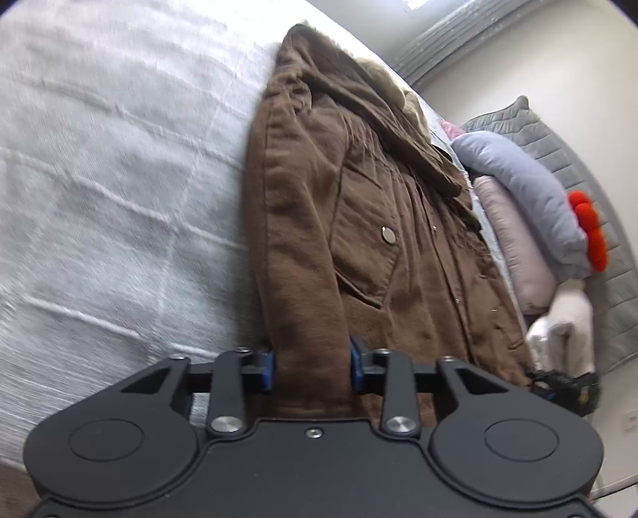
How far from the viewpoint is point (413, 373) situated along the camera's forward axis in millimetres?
86

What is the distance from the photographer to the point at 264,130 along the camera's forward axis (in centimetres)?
20.0

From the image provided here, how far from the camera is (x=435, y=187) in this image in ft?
1.54

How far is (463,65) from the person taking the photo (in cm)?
195.0

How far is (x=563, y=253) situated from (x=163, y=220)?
3.485ft

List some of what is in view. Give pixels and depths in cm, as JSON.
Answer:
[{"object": "grey bedspread", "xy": [99, 179], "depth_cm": 13.2}]

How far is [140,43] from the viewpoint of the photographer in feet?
0.62

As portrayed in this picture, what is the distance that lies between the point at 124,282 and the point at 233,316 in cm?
6.4

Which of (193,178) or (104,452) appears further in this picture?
(193,178)

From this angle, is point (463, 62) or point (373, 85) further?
point (463, 62)

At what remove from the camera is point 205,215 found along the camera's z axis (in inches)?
7.01

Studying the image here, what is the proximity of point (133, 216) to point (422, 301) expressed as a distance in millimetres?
255

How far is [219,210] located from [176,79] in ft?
0.48

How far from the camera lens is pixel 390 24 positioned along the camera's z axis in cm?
179.6

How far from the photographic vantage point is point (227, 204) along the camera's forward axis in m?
0.19

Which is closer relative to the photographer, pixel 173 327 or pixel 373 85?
pixel 173 327

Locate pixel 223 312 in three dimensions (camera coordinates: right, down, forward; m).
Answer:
(-0.048, 0.024, 0.158)

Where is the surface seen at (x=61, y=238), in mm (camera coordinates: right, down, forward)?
(-123, -15, 107)
